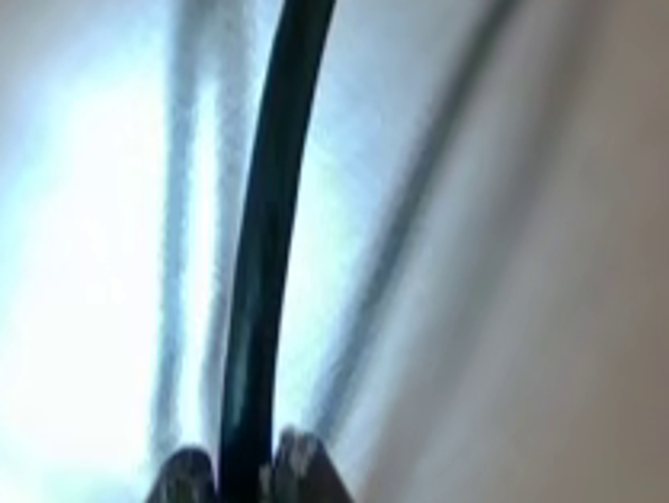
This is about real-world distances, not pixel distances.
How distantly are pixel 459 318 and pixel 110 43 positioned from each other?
0.334 feet

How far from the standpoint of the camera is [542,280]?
0.758 feet

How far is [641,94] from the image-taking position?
8.35 inches

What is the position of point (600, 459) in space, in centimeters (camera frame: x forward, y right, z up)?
(24.3, 5.8, -4.5)

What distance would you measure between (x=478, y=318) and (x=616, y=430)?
1.50 inches

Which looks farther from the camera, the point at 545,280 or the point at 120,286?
the point at 120,286

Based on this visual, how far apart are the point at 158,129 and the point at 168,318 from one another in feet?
0.159

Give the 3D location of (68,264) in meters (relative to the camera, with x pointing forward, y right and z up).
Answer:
(0.260, -0.068, -0.003)

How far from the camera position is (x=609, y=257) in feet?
0.741

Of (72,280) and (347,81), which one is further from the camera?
(72,280)

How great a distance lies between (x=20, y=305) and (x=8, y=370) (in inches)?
0.81

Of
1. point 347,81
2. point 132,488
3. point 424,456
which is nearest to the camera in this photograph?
point 347,81

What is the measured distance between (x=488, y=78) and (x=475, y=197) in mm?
26

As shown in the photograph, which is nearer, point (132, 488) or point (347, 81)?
point (347, 81)

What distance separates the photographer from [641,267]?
0.738 ft

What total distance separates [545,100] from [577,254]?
34 mm

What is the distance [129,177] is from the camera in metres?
0.247

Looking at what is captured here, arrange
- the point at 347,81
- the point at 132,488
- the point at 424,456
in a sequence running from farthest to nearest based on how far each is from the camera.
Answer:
the point at 132,488, the point at 424,456, the point at 347,81

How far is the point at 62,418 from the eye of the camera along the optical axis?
0.913 ft

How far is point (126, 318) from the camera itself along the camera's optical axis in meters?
0.262

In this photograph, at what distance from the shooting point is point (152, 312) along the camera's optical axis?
25.9 cm

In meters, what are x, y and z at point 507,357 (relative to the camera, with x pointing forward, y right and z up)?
(0.240, 0.038, -0.023)

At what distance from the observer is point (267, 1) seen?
0.223 m
